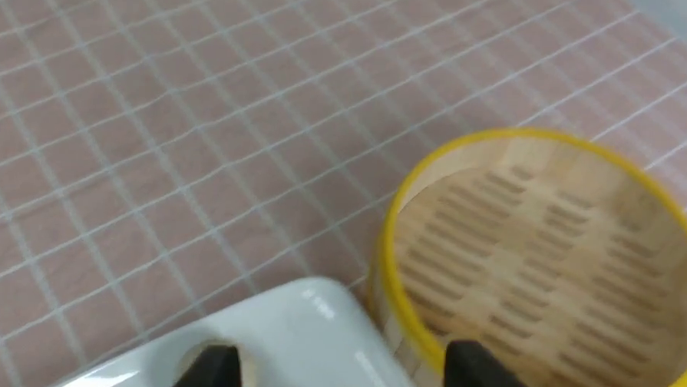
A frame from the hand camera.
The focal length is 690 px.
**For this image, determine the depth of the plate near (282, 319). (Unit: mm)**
It's roughly 494 millimeters from the lens.

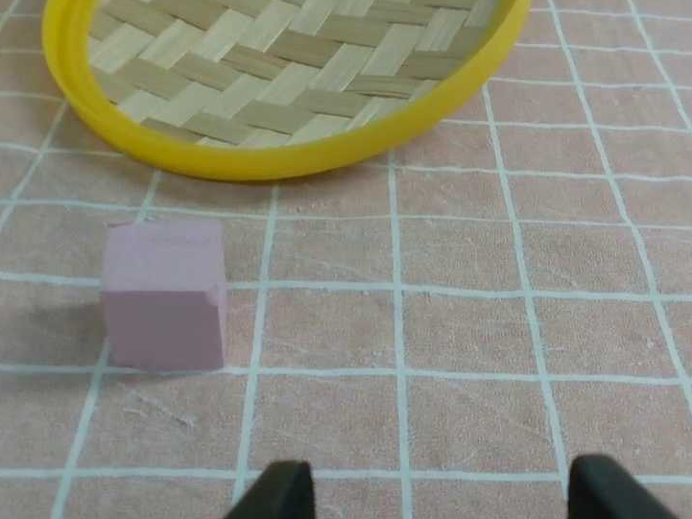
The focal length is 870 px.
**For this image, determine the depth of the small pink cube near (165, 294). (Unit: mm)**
It's roughly 265 millimeters from the lens.

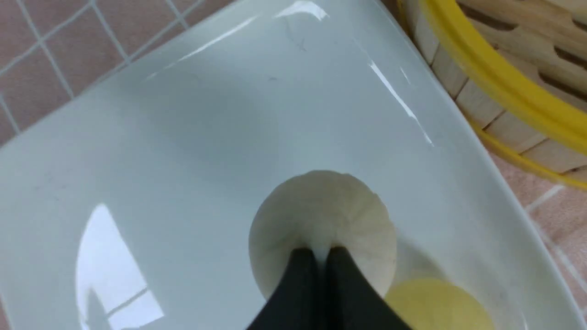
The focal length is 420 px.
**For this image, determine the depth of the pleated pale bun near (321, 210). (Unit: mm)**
It's roughly 120 millimeters from the lens.

